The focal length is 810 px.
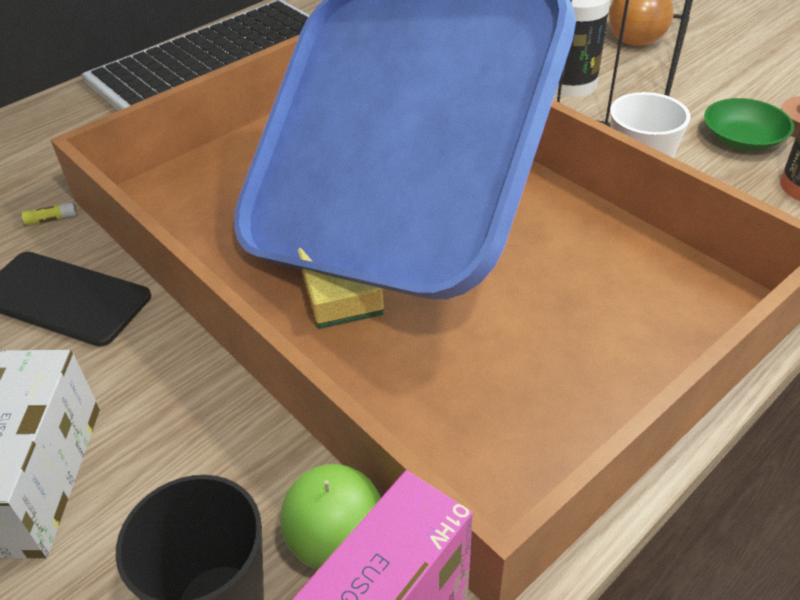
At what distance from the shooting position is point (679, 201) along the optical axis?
2.419 feet

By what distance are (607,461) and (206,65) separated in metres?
0.736

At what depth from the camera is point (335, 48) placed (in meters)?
0.773

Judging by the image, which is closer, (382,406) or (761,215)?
(382,406)

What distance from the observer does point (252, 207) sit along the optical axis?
77.1 centimetres

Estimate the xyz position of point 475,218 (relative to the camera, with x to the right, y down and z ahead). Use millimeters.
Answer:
(58, -63, 623)

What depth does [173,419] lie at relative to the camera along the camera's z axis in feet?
2.077

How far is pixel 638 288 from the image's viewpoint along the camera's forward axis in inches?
28.20

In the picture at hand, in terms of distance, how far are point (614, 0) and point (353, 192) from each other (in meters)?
0.519

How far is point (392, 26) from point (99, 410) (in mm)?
422

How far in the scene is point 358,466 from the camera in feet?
1.880

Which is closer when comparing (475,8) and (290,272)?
(475,8)

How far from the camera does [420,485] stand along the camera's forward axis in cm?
37.2

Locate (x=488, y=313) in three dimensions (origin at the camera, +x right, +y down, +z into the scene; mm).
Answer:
(77, 12, 700)

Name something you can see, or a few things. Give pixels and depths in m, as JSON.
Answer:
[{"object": "tray", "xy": [404, 140], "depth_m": 0.688}, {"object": "phone", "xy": [69, 298], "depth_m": 0.723}]

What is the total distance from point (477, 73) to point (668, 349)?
0.908ft

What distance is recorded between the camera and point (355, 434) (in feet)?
1.787

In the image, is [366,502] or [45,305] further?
[45,305]
